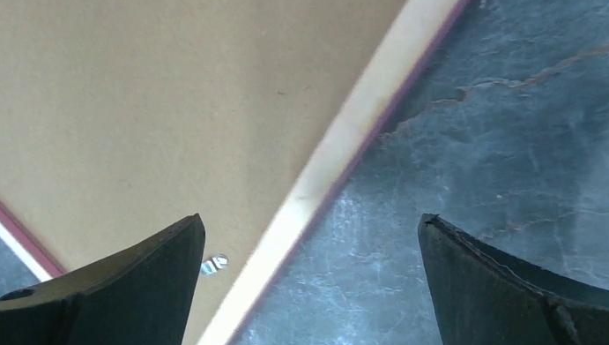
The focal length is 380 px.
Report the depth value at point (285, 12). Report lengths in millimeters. 175
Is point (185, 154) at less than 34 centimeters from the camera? Yep.
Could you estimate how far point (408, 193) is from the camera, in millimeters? 170
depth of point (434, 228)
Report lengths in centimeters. 12.9
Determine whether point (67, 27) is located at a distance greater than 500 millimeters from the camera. Nope.
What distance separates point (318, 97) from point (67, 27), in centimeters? 17.9
